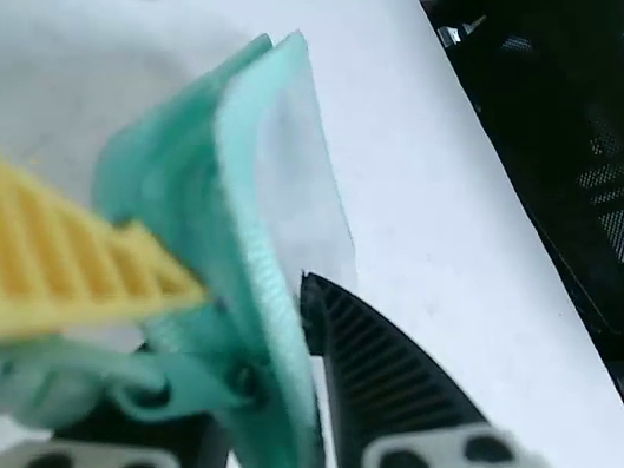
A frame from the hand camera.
### Hey, which is nearer the camera, the spot at (212, 2) or the spot at (91, 165)?
the spot at (91, 165)

### Distance from the spot at (72, 104) to the spot at (466, 374)?
27.1 cm

### depth from camera for the spot at (527, 109)
56.3 cm

### Is the spot at (237, 381) nearer the camera than the spot at (466, 374) is? Reply YES or NO.
YES

### From this vantage point, how far off is the spot at (546, 383)?
37.7 cm

### From the camera's point of view, is the spot at (72, 104) more than 10 cm away? Reply YES or NO.
YES

